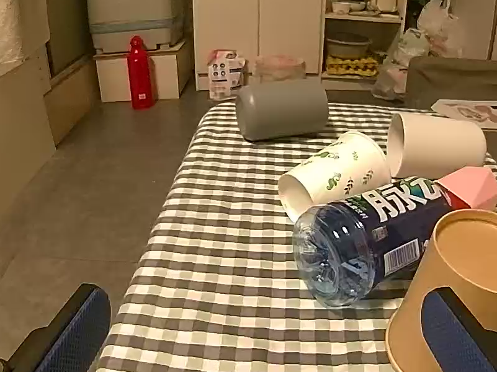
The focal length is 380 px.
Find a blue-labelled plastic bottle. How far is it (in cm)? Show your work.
Location: (349, 244)
Opposite edges: (352, 196), (399, 270)
Apparent size = √((399 - 352)² + (270 - 196)²) = 88 px
Actual size ≈ 5.8 cm
Distance = focal length × actual size / apparent size = 380 × 5.8 / 88 = 25.0 cm
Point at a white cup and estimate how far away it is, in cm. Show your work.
Location: (352, 166)
Opposite edges: (278, 194), (381, 151)
Apparent size = √((381 - 278)² + (194 - 151)²) = 112 px
Actual size ≈ 9.7 cm
Distance = focal length × actual size / apparent size = 380 × 9.7 / 112 = 32.9 cm
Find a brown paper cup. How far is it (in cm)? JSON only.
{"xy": [480, 253], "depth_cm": 18.1}
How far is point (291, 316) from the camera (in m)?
0.245
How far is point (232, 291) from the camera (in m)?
0.264
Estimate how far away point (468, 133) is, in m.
0.359
